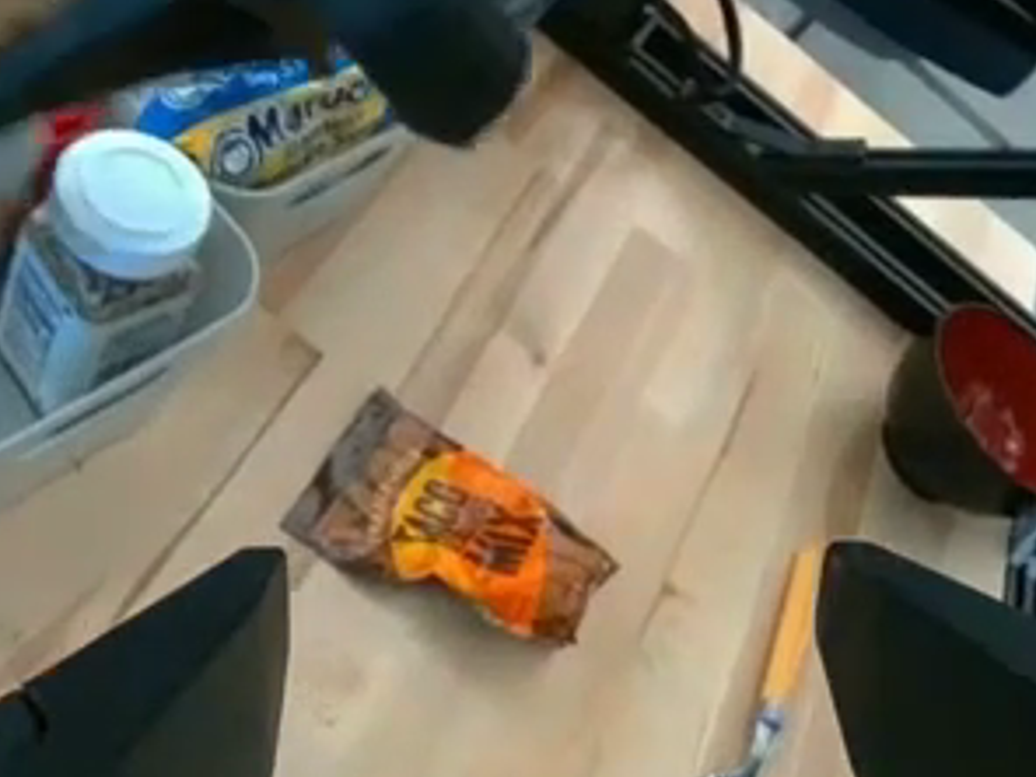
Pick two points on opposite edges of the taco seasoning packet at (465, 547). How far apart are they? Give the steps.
Actual span ≈ 11.5 cm
Endpoints: (328, 458), (580, 622)
Span in the image = √((580 − 328)² + (622 − 458)²) = 301 px
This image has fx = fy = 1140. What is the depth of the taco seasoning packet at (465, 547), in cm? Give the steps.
Distance from the camera = focal length × actual span / span in the image = 1140 × 11.5 / 301 = 43.6 cm
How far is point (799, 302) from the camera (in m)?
0.638
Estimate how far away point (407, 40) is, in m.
0.197
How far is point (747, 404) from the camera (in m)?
0.576
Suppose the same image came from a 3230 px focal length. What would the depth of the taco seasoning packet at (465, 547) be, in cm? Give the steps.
Distance from the camera = focal length × actual span / span in the image = 3230 × 11.5 / 301 = 123.4 cm
